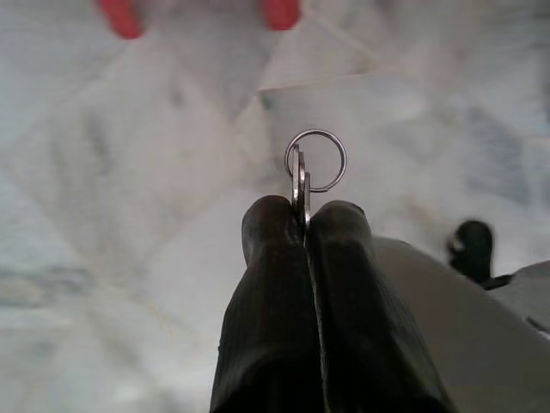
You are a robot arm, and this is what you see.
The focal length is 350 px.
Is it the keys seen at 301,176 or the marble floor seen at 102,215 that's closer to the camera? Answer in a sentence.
From the camera's viewpoint, the closer of the keys seen at 301,176 and the marble floor seen at 102,215 is the keys.
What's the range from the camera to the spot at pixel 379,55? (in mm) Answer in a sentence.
The range from the camera to the spot at pixel 379,55 is 603 millimeters.
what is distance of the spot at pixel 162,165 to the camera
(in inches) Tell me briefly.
The spot at pixel 162,165 sits 25.6 inches from the camera.
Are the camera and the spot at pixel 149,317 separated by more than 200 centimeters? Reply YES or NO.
NO
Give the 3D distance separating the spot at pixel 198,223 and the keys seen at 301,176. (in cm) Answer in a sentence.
From the spot at pixel 198,223 to the keys seen at 301,176 it is 56.7 centimeters.
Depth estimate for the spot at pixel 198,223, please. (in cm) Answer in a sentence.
From the viewpoint of this photo, the spot at pixel 198,223 is 64.9 centimeters away.
